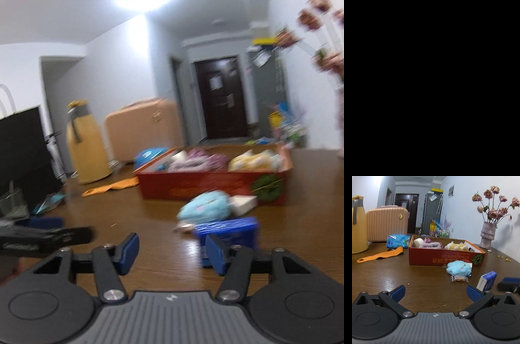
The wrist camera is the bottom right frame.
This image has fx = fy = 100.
Prompt: Is the red cardboard box @ x=446, y=258 more than 62 cm from where the picture was taken? Write 1 for yes and 0 for no.
Response: 0

Prompt: At what distance from the camera does the blue wipes pack @ x=398, y=241 appear (cm)?
Response: 50.0 cm.

Prompt: The white roll @ x=418, y=241 — depth (cm)?
Response: 47.8 cm.

Prompt: Based on this photo, what's the distance between the yellow plush @ x=456, y=246 and the blue wipes pack @ x=398, y=241 (cm)?
Response: 31.3 cm.

Prompt: How long would a straight line from the light blue plush toy @ x=458, y=268 to pixel x=453, y=215 be (cm)?
Response: 199.8 cm.

Prompt: Please tell me whether the orange strap @ x=381, y=256 or the yellow plush @ x=456, y=246 is farther from the camera.
Response: The yellow plush.

Prompt: What's the distance to the light blue plush toy @ x=458, y=268 from the camera position (cm)?
Response: 31.0 cm.

